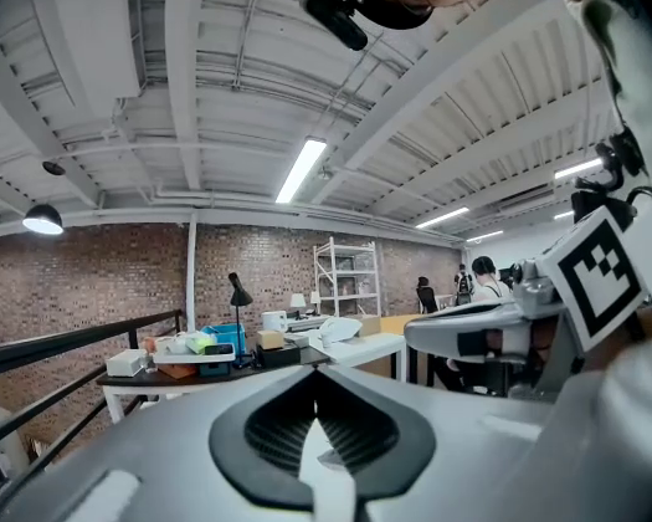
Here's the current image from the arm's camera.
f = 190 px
> Where along the depth axis is pixel 447,200, counting from the camera?
3.85 metres.
> Where along the depth axis is pixel 227,242, counting from the camera?
2.79 metres.
> Where along the depth axis is pixel 410,308, counting from the camera?
4.49 metres.
